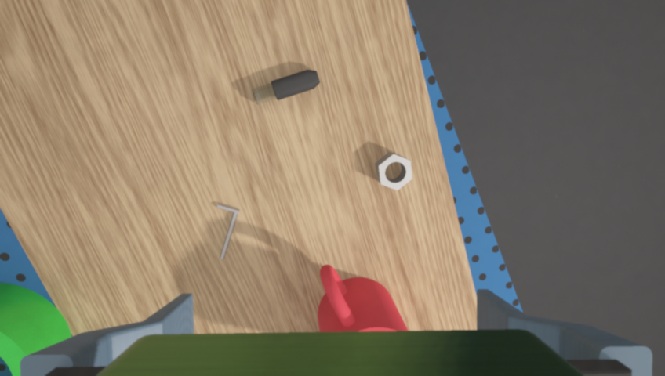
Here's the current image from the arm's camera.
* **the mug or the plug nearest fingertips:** the mug
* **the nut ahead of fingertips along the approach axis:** 170 mm
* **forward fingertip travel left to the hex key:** 168 mm
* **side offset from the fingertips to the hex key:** left 83 mm
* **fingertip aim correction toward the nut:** right 54 mm, up 48 mm
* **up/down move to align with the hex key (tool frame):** up 7 mm
